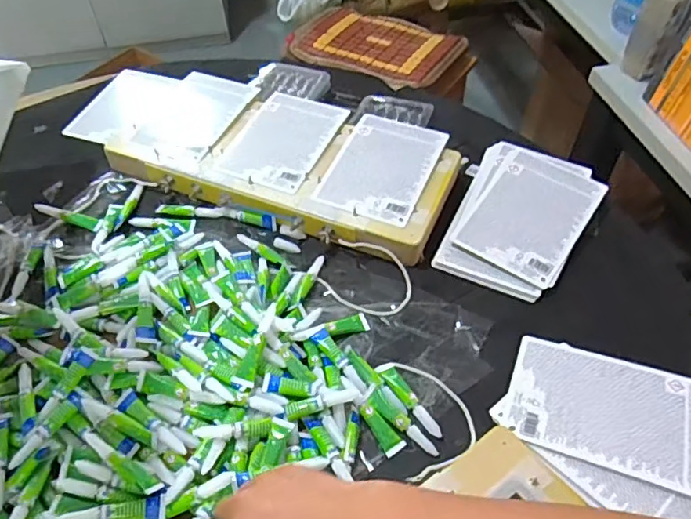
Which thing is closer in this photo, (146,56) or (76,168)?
(76,168)

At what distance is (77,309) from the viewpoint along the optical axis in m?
0.57

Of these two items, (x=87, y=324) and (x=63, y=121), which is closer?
(x=87, y=324)

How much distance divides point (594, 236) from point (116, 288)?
53.2cm

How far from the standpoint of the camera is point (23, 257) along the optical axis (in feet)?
2.05

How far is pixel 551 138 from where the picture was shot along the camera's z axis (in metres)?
1.72

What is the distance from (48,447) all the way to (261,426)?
183 mm

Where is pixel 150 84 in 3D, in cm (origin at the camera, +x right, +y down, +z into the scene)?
(-28.3, -25.3, 79.8)

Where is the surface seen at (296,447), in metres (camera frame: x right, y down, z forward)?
(-0.042, 0.162, 0.480)

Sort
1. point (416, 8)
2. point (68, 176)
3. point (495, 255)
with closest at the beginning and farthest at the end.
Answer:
point (495, 255), point (68, 176), point (416, 8)

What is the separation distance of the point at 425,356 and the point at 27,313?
40.9cm

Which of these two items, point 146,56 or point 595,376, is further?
point 146,56

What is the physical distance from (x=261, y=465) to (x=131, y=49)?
216.9cm

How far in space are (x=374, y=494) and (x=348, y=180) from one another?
0.39 meters

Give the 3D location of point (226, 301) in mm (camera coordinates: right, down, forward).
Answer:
(-119, 42, 551)

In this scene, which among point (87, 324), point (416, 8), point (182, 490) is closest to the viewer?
point (182, 490)

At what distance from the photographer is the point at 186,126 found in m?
0.72

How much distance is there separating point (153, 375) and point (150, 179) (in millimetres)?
292

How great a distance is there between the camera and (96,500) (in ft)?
1.44

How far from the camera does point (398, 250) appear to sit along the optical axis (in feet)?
2.02

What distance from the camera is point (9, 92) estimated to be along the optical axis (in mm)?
604

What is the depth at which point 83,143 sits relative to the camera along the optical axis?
2.515 ft

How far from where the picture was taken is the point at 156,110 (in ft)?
2.45
